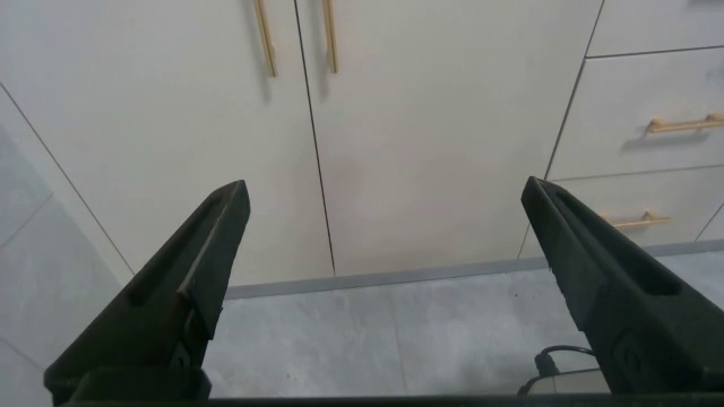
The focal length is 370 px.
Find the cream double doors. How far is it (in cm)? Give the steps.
Position in the image: (441, 136)
Edges: (45, 142), (553, 142)
Span in the image = 553 - 45 = 508 px
Physical span ~ 79.1 cm
Depth = focal length * physical span / span in the image = 370 * 79.1 / 508 = 57.6 cm
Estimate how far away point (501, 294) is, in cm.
86.2
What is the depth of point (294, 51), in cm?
49.3
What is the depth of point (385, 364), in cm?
75.0
